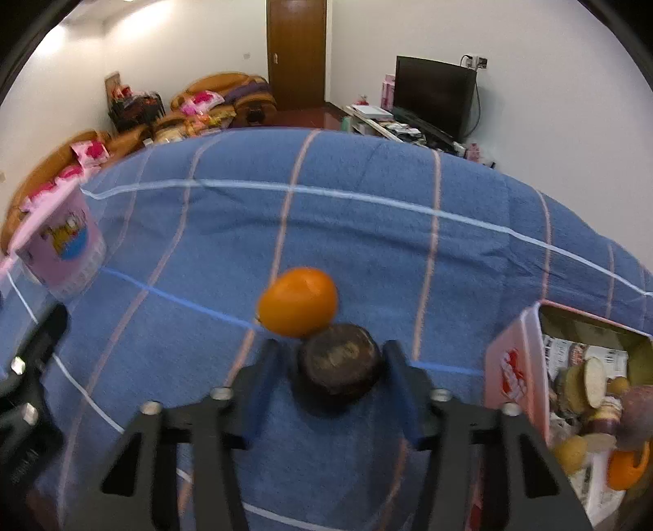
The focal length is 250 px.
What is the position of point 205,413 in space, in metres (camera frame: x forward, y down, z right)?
(0.064, 0.041, -0.038)

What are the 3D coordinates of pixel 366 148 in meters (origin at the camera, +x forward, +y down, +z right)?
(0.148, -0.088, 0.025)

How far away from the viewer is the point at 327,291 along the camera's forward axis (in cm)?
11.8

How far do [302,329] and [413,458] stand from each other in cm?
8.3

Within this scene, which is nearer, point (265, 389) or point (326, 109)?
point (265, 389)

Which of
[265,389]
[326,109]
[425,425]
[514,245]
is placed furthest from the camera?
[326,109]

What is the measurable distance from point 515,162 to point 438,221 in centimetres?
123.9

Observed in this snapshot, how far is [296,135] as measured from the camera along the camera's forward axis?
6.28 inches

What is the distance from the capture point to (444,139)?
1108 millimetres

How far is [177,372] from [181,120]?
320.7 centimetres

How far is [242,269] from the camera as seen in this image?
0.15 metres

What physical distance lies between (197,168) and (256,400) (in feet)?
0.58

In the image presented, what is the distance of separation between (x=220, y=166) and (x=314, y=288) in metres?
0.12

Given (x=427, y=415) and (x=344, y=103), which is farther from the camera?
(x=344, y=103)

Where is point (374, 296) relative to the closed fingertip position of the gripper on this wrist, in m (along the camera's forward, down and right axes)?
(0.009, -0.028, 0.025)

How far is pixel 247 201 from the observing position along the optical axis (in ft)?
0.51

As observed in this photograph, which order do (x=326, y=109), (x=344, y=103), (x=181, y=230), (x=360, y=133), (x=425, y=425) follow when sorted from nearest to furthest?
(x=425, y=425) < (x=181, y=230) < (x=360, y=133) < (x=344, y=103) < (x=326, y=109)

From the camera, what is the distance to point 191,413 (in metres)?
0.07

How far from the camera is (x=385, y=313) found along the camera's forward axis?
0.14 meters

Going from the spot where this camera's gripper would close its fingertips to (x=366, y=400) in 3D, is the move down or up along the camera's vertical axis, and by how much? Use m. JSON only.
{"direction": "down", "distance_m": 0.021}

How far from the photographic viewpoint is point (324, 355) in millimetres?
104

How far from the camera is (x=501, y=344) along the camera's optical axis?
0.11 metres

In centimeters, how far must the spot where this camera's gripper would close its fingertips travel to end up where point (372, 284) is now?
4.3

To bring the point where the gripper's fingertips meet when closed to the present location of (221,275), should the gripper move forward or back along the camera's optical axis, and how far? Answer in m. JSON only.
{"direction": "forward", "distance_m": 0.020}

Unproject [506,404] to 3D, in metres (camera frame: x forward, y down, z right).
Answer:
(0.063, 0.043, 0.062)

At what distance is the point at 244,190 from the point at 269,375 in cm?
12.2
